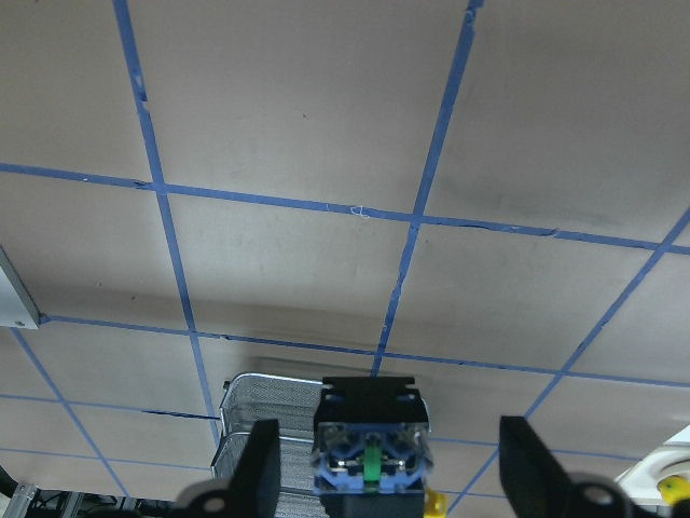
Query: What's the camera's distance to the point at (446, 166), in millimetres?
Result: 425
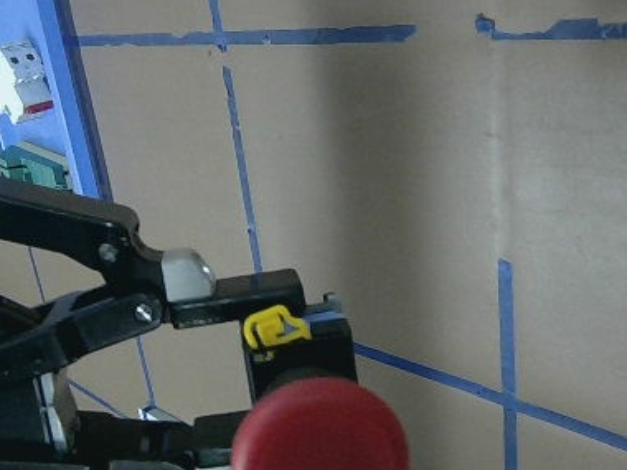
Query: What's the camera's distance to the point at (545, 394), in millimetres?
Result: 485
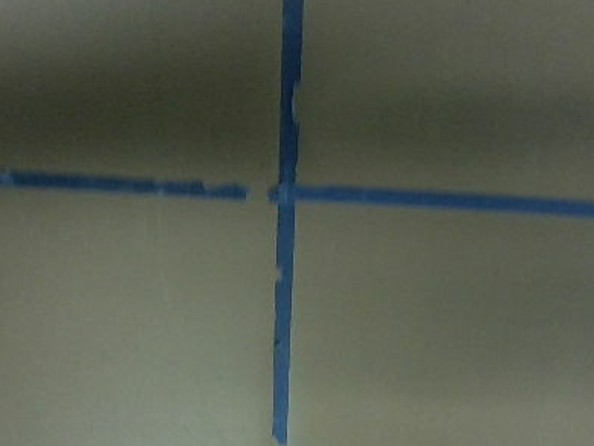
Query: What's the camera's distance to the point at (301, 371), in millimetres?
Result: 439
